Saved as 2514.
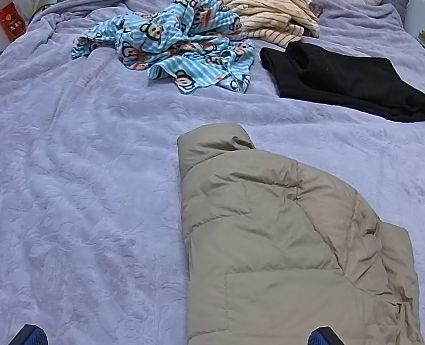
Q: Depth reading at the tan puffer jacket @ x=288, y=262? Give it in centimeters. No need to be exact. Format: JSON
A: {"value_cm": 32}
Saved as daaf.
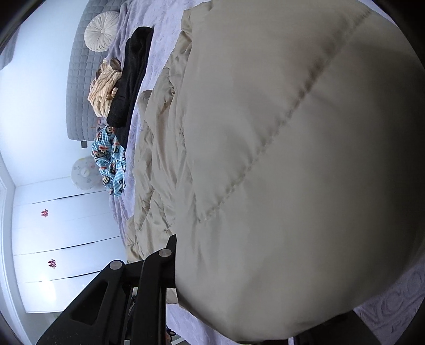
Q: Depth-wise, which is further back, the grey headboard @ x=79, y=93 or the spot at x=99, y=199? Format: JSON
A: {"value": "spot at x=99, y=199"}
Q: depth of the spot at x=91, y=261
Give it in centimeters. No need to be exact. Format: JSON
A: {"value_cm": 153}
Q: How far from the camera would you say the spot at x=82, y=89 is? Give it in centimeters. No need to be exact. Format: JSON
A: {"value_cm": 103}
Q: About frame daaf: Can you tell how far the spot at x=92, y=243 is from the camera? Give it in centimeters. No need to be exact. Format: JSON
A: {"value_cm": 168}
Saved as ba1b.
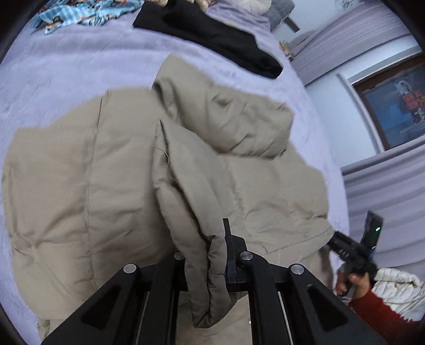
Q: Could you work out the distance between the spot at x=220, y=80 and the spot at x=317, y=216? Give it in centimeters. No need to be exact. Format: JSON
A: {"value_cm": 34}
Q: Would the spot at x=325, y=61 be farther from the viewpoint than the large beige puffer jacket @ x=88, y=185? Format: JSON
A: {"value": true}
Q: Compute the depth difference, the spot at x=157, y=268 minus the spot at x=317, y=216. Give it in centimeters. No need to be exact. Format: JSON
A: {"value_cm": -21}
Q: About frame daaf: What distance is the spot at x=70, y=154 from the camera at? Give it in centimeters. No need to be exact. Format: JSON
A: {"value_cm": 171}
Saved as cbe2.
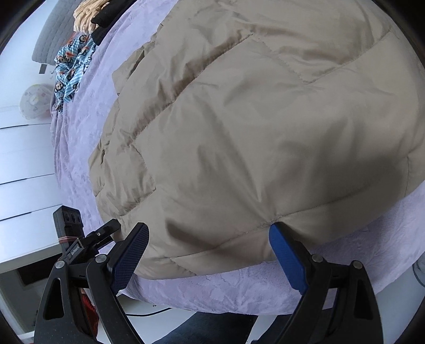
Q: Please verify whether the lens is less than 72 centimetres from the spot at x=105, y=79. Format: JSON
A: {"value": true}
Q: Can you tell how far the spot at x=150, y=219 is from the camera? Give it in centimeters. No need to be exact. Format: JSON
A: {"value_cm": 16}
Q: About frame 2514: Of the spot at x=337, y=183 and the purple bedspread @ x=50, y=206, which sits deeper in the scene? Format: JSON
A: {"value": "purple bedspread @ x=50, y=206"}
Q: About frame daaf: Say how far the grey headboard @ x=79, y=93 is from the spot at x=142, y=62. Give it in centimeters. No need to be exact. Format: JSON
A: {"value_cm": 128}
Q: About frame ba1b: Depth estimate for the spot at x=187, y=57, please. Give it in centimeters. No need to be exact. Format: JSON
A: {"value_cm": 27}
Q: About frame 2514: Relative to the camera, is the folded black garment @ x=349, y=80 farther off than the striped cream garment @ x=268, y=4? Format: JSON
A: {"value": false}
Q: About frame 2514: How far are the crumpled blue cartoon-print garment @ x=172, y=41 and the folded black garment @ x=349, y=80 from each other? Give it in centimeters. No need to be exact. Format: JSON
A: {"value_cm": 47}
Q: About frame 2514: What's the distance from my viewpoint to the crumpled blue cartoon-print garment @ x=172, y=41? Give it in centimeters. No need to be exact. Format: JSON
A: {"value_cm": 76}
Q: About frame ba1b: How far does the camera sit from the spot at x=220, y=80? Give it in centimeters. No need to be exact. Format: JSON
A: {"value_cm": 30}
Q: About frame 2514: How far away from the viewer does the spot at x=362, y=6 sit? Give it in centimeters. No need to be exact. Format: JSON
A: {"value_cm": 127}
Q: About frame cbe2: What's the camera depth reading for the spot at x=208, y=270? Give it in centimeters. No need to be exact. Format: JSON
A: {"value_cm": 15}
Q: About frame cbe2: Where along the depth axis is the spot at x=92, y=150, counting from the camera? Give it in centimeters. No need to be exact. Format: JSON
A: {"value_cm": 38}
